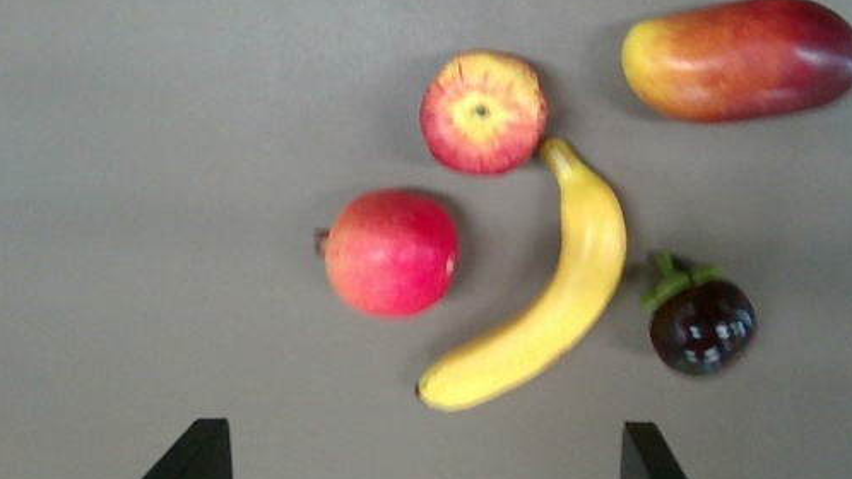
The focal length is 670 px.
Would pulling the apple at pixel (x=483, y=110) toward the small dark purple fruit at pixel (x=704, y=319) mean dragging it to the left in the image?
A) yes
B) no
B
Suppose the lens faces south horizontally: is the small dark purple fruit at pixel (x=704, y=319) more to the west or east of the image centre?
A) west
B) east
A
Reading the picture as a north-up map, is the apple at pixel (x=483, y=110) further north than the small dark purple fruit at pixel (x=704, y=319)?
A) yes
B) no
A
